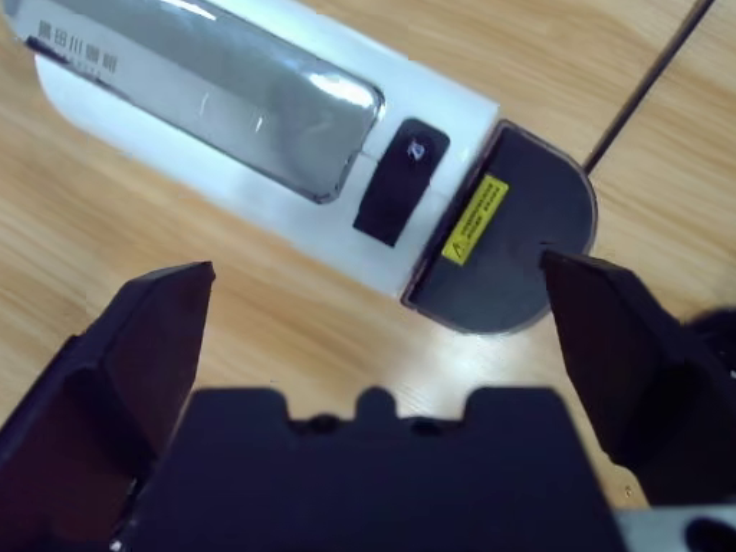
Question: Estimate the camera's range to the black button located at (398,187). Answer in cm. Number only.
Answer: 16.3

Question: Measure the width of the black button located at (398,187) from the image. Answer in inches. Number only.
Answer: 0.8

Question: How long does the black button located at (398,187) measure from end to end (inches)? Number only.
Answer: 1.8

